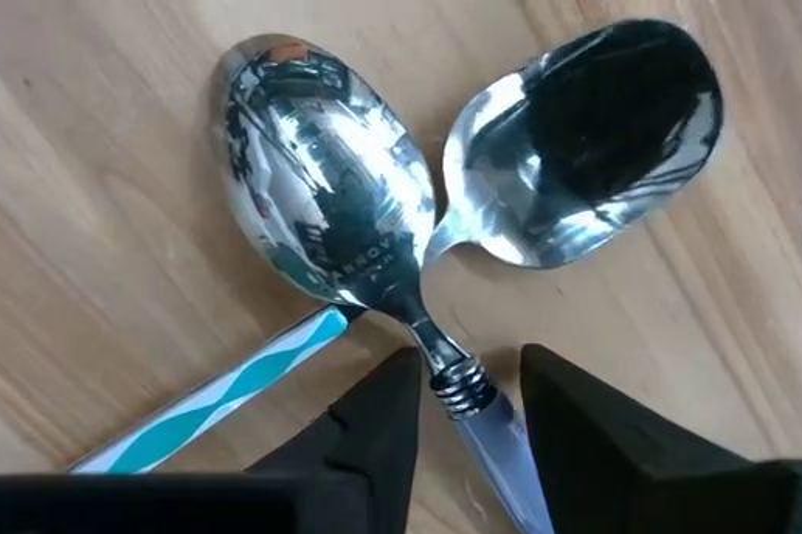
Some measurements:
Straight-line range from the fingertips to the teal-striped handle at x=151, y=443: 6.5 centimeters.
